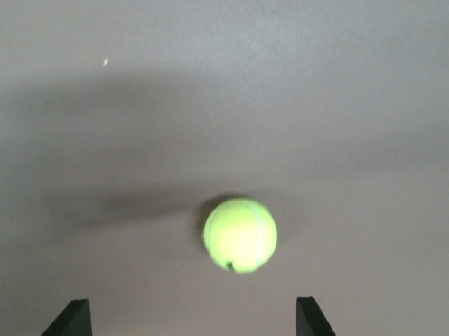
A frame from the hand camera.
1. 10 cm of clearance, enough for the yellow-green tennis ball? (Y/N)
Y
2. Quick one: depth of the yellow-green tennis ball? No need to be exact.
30 cm
